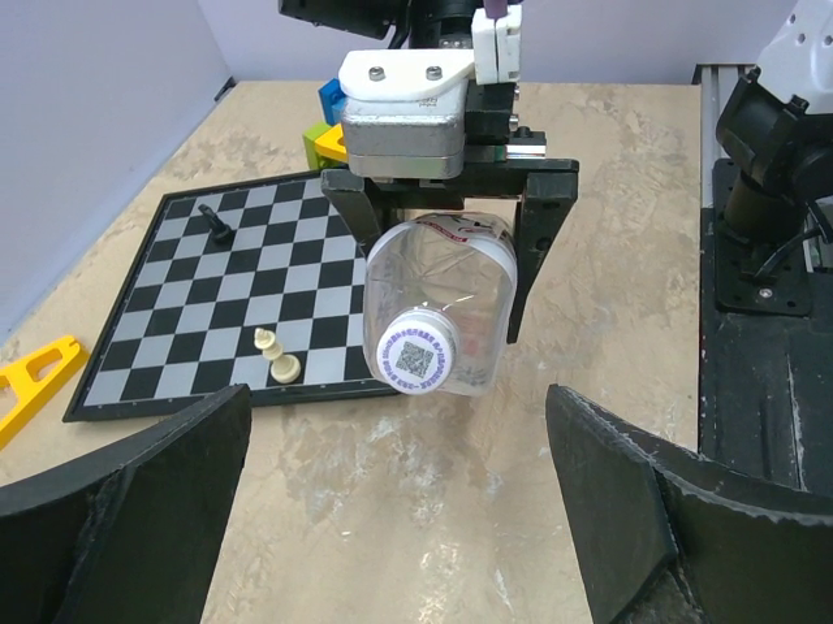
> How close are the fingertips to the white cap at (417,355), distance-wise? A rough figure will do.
0.04 meters
